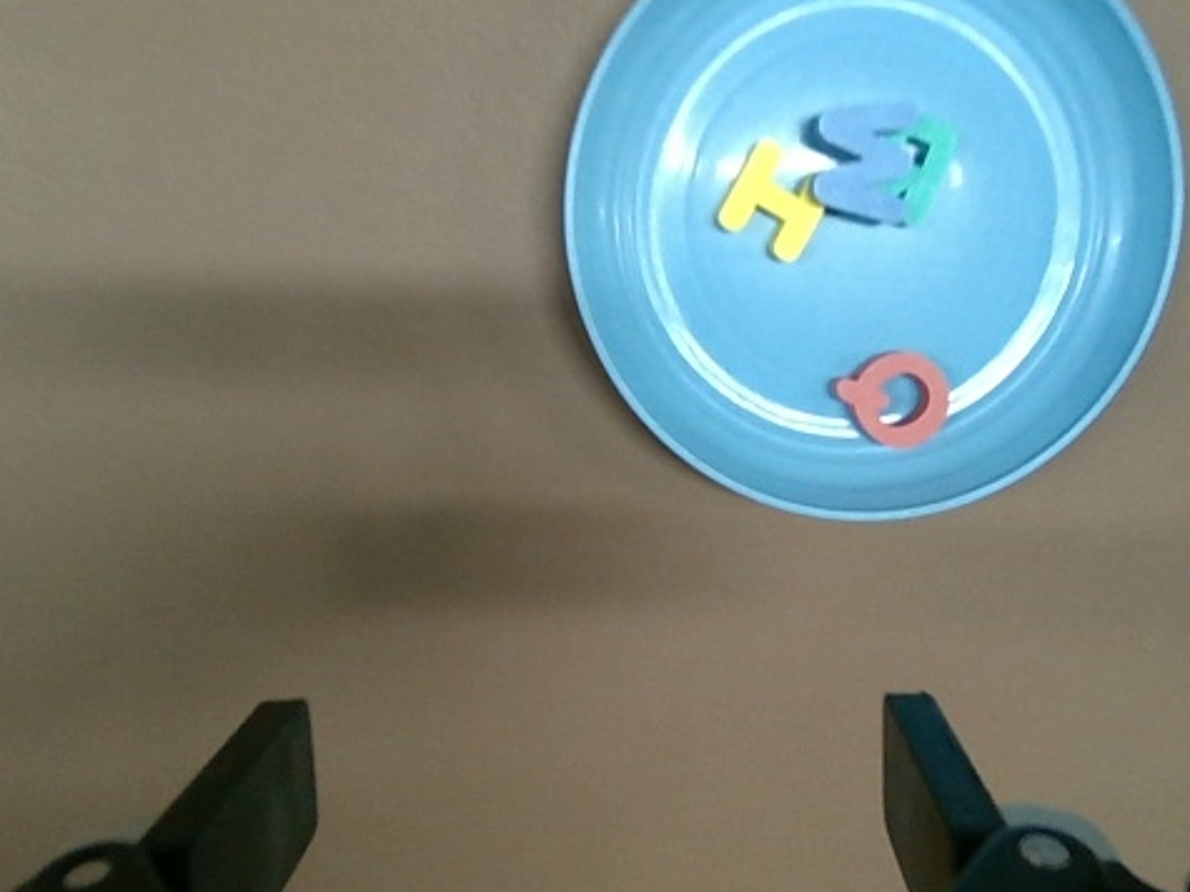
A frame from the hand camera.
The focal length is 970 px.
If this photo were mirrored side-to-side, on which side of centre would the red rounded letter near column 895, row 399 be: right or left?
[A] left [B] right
A
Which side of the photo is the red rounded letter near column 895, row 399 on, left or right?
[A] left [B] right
B
